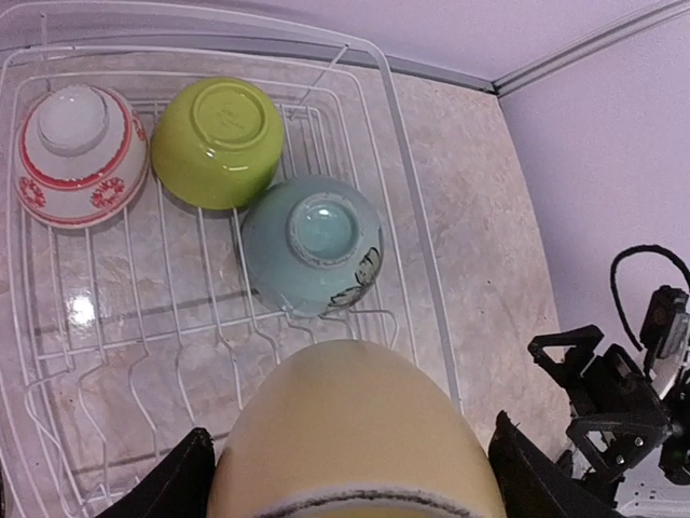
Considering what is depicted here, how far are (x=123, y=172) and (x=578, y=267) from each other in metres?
0.752

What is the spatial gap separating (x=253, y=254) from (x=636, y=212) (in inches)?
25.67

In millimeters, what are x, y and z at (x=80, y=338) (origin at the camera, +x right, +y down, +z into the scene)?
(-199, 59, 233)

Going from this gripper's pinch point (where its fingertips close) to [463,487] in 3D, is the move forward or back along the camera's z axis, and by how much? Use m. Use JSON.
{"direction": "back", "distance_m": 0.034}

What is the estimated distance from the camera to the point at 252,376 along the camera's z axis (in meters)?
0.308

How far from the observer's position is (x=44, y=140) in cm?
17.3

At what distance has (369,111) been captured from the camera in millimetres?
441

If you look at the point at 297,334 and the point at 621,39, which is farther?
the point at 621,39

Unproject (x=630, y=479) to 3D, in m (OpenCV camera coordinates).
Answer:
(0.473, 0.366, 0.434)

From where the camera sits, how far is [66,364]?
223mm

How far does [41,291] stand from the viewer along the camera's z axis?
22.0 cm

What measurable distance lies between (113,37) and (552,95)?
2.400 ft

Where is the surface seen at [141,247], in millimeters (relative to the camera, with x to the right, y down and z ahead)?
(-162, -10, 273)

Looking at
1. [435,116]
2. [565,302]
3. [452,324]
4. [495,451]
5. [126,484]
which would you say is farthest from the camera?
[565,302]

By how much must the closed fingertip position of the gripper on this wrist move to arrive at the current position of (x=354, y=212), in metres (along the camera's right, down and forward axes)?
(0.004, -0.084, 0.170)

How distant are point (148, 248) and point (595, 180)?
71.7 centimetres

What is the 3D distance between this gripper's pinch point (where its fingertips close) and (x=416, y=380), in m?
0.026

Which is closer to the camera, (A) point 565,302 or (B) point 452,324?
(B) point 452,324

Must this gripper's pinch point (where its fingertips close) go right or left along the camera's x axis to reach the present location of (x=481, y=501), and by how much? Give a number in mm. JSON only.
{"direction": "right", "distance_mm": 25}

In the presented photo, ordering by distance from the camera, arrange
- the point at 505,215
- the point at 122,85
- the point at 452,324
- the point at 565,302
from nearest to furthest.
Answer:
the point at 122,85 → the point at 452,324 → the point at 505,215 → the point at 565,302

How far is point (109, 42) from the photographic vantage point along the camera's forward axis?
0.280m

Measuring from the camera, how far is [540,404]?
1.863 ft

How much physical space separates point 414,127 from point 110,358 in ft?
1.443

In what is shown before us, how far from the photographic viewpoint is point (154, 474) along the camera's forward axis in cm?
6.8

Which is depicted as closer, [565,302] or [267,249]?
[267,249]

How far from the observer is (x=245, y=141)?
0.852 feet

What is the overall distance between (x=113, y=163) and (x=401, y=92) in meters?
0.391
